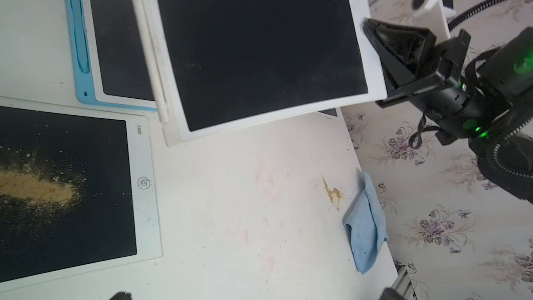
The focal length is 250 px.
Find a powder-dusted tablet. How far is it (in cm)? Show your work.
Position in the image: (21, 245)
Endpoints: (21, 108), (21, 278)
Apparent size = 278 - 108 = 170 px
Real size ≈ 13.5 cm
Depth = focal length · real size / apparent size = 250 · 13.5 / 170 = 19.9 cm
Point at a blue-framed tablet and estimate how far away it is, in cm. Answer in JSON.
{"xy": [74, 30], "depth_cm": 27.7}
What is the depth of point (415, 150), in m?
0.716
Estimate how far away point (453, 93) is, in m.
0.289
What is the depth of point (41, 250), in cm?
20.4
